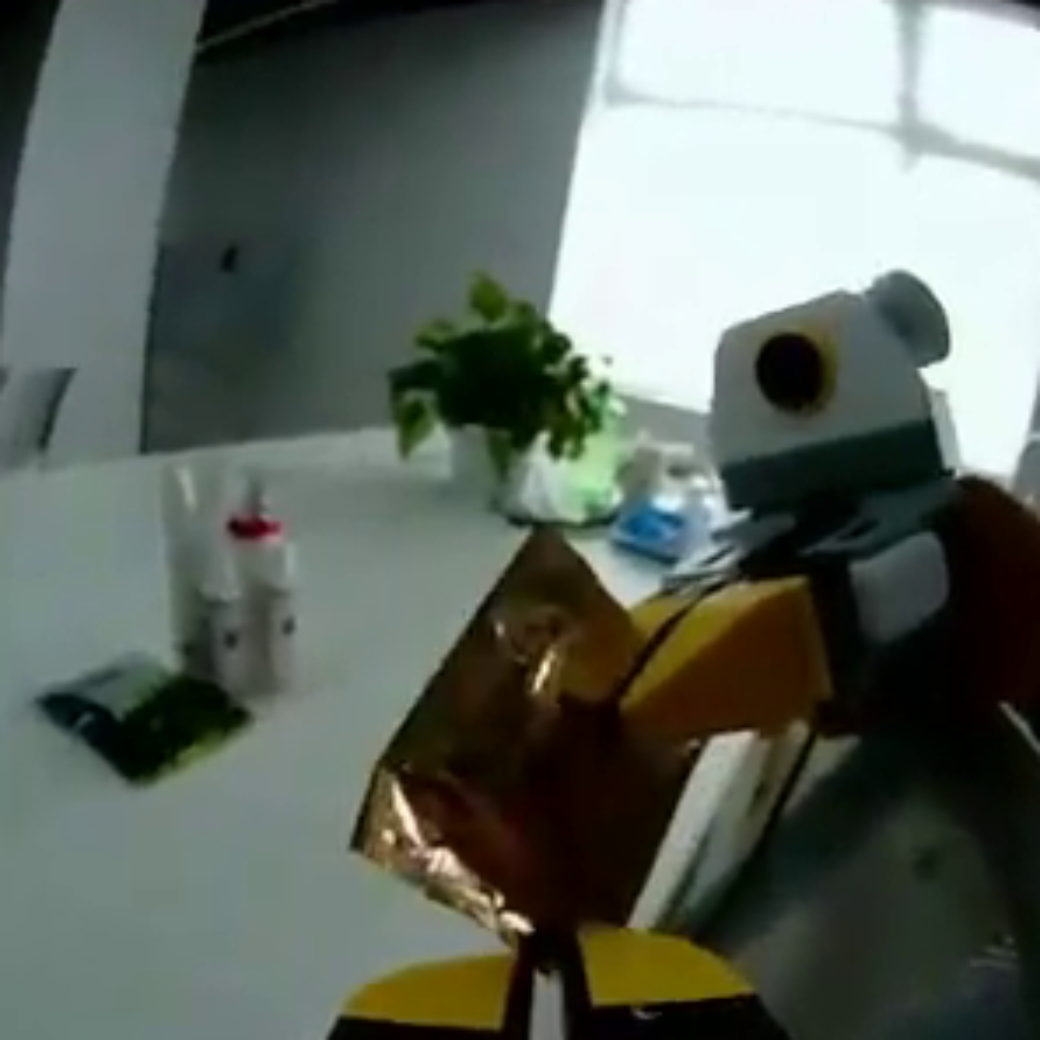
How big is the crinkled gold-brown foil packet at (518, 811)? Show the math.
Real span: about 5.8 cm
Endpoints: (457, 909), (633, 631)
Apparent span = sqrt((633 - 457)^2 + (909 - 631)^2) = 329 px
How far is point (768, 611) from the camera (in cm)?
13.6
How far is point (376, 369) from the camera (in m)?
2.970
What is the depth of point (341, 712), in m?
0.543
